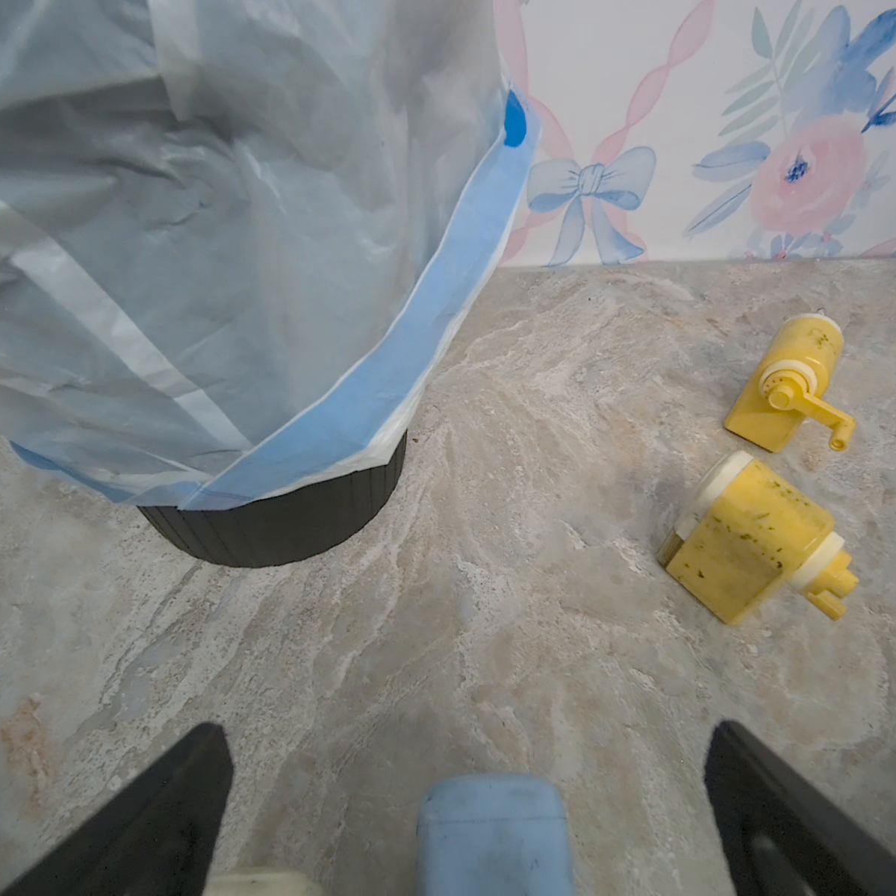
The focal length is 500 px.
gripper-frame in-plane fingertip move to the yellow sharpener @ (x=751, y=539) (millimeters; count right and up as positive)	[152, -72]
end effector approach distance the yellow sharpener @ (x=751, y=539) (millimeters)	160
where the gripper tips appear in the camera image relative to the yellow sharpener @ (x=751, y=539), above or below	below
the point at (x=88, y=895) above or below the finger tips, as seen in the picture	below
